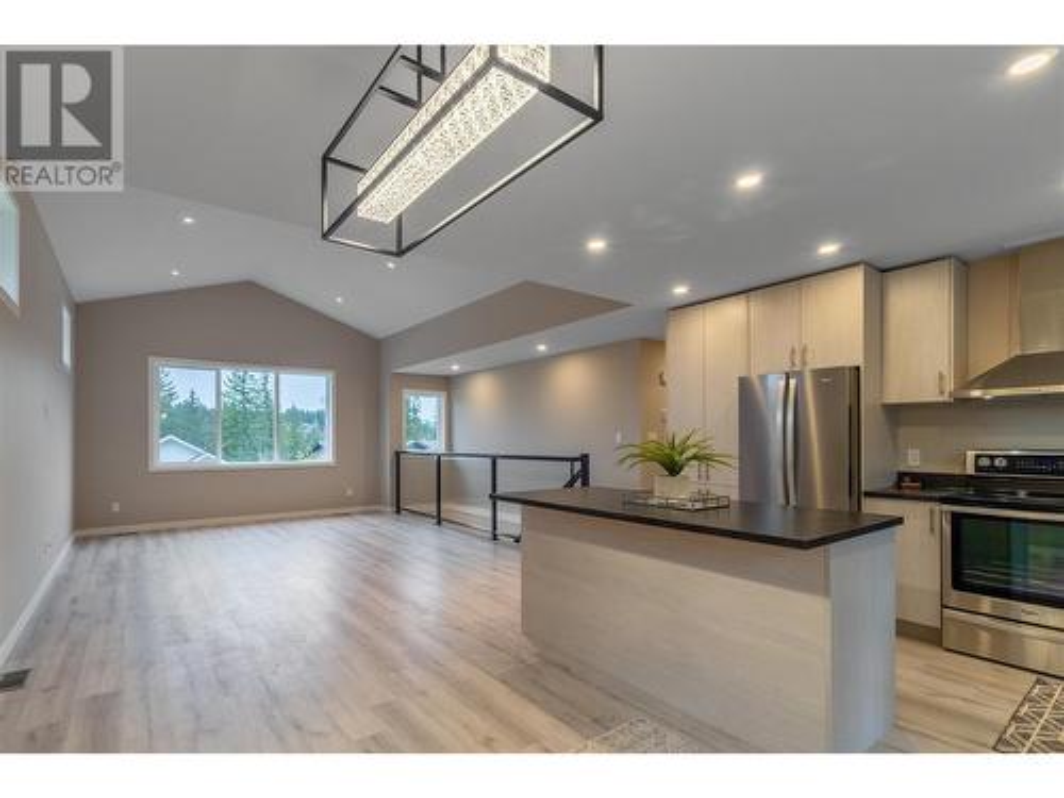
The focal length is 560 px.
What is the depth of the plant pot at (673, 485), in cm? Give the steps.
Edge pixels: (652, 486), (693, 485)
Physical size ≈ 20.5 cm
Size in pixels = sqrt((693 - 652)^2 + (486 - 485)^2) = 41 px
Distance from the camera = focal length * physical size / size in pixels = 560 * 20.5 / 41 = 280.0 cm
